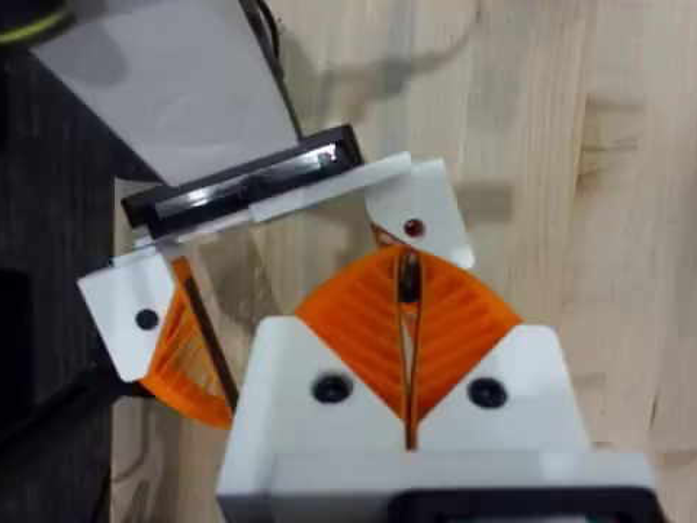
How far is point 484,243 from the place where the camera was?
1.370 feet

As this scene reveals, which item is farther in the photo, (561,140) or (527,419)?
(561,140)

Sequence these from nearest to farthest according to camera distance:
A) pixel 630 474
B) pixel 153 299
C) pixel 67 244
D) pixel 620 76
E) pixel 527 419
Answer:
pixel 630 474, pixel 527 419, pixel 153 299, pixel 620 76, pixel 67 244

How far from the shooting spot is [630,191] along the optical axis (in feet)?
1.34

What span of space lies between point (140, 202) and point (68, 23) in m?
0.10

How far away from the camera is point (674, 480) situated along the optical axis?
438 millimetres

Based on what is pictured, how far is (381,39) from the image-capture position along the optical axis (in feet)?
1.31

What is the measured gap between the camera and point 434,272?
6.98 inches

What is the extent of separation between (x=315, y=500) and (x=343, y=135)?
0.15m

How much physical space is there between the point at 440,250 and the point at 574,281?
228 millimetres

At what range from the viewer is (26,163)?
130.4 cm

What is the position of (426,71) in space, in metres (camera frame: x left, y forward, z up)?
(-0.060, 0.401, 0.146)

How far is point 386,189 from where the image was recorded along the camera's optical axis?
0.775 ft

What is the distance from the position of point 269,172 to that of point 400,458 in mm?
144

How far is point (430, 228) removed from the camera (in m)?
0.24

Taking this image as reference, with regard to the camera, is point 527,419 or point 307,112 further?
point 307,112

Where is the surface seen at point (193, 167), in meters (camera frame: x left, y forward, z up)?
(0.060, 0.212, 0.037)

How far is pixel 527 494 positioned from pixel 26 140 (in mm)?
1463

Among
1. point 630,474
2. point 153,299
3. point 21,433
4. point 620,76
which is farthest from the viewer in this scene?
point 620,76

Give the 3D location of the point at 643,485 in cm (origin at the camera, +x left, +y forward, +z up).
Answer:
(-5.6, 9.6, -4.2)

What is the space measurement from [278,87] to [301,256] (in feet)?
0.77

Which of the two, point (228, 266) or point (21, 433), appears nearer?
point (21, 433)

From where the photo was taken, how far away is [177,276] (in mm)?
253
